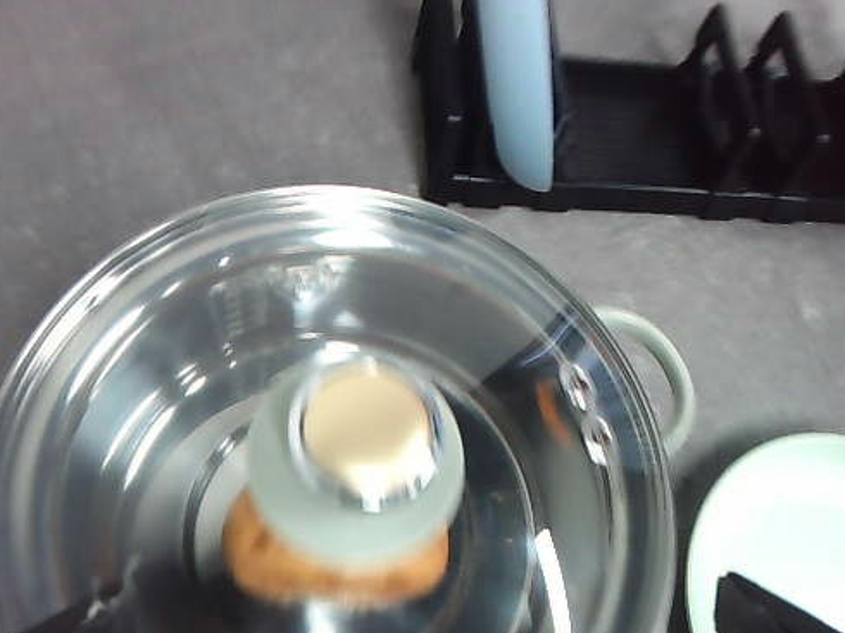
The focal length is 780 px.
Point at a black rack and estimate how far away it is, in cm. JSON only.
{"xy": [704, 135], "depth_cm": 54.1}
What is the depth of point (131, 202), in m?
0.459
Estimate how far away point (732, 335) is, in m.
0.510
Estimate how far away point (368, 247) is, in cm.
32.7
